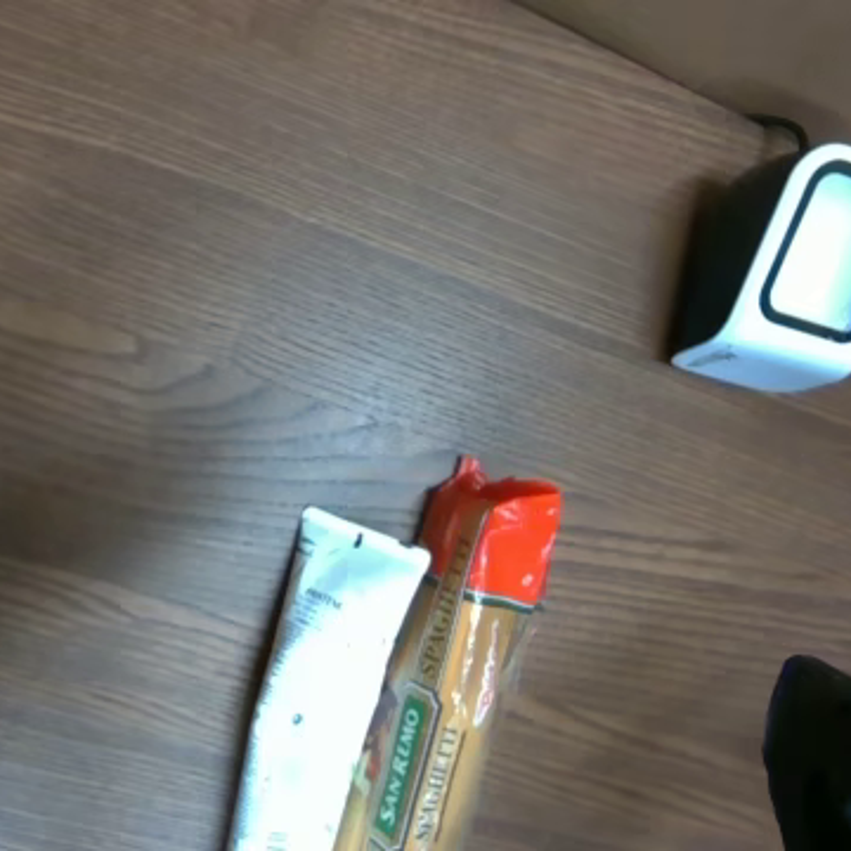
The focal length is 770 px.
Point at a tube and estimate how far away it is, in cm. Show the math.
Pixel: (355, 570)
Opposite edges: (265, 677), (373, 703)
Span in the image = sqrt((373 - 265)**2 + (703 - 677)**2) = 111 px
True span ~ 5.6 cm
Distance from the camera = focal length * true span / span in the image = 770 * 5.6 / 111 = 38.8 cm
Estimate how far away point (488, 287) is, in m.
0.434
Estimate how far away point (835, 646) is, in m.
0.488
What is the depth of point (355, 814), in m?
0.393
